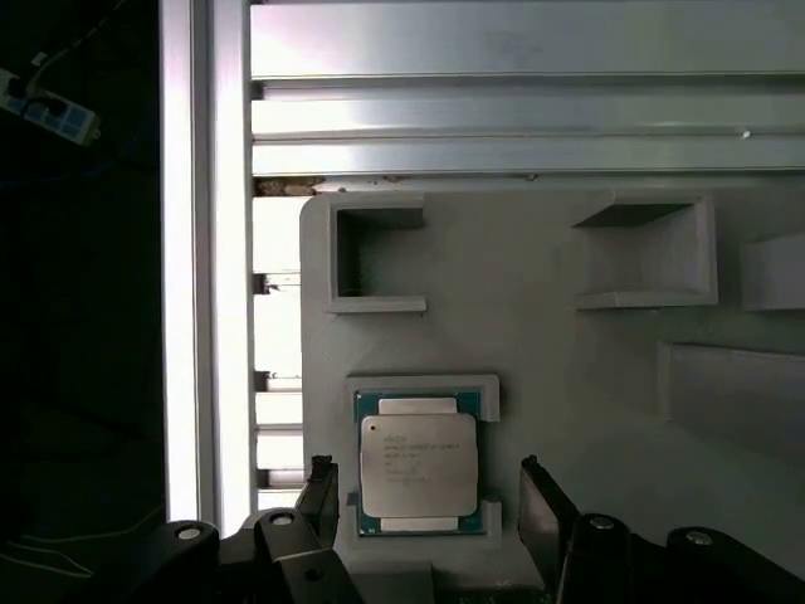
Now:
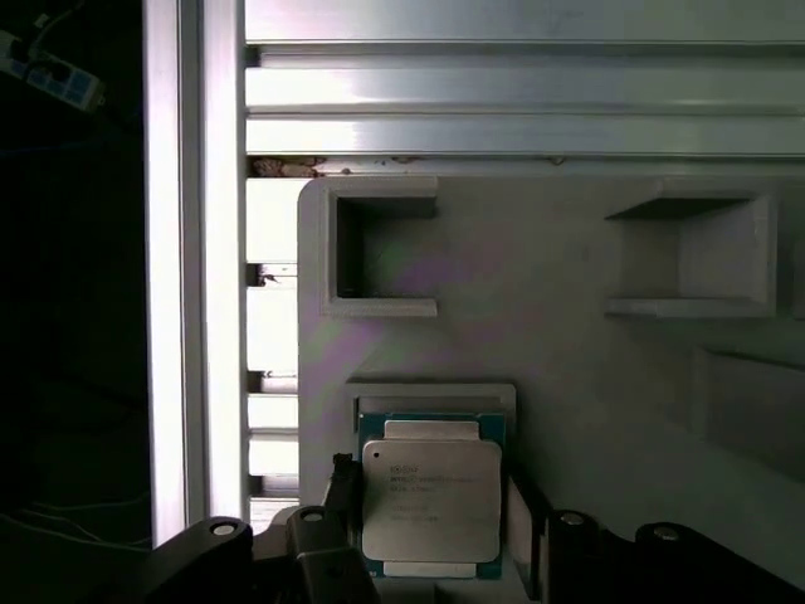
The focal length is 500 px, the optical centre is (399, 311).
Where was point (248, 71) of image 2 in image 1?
[253, 103]
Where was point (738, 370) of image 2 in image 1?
[694, 355]
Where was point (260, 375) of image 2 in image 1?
[266, 376]
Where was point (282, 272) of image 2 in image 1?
[285, 281]
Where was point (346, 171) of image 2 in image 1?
[342, 190]
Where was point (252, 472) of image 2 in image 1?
[260, 466]
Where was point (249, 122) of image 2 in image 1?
[255, 148]
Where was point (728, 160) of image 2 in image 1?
[680, 174]
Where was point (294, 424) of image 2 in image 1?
[299, 420]
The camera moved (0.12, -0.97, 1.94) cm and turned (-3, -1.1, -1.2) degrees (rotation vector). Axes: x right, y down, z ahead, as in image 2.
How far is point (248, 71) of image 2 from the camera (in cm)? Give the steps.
Match in image 1: (253, 103)
Lens distortion: small
Without the rotation = (253, 103) rotated by (3, 1.1, 1.2) degrees = (265, 70)
Parallax in x = 265 - 248 = 17 px
Pixels from centre = 265 - 399 = -134 px
Depth = (focal length * move right - pixels from centre * move ahead) / parallax = (500 * 0.12 - (-134) * 1.94) / 17 = (60 - (-259.96)) / 17 = 319.96 / 17 = 18.8 cm
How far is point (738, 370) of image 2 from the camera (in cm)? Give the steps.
Match in image 1: (694, 355)
Lens distortion: small
Without the rotation = (694, 355) rotated by (3, 1.1, 1.2) degrees = (705, 335)
Parallax in y = 335 - 370 = -35 px
Pixels from centre = 335 - 311 = 24 px
Depth = (focal length * move down - pixels from centre * move ahead) / parallax = (500 * (-0.97) - 24 * 1.94) / (-35) = (-485 - 46.56) / (-35) = -531.56 / (-35) = 15.2 cm
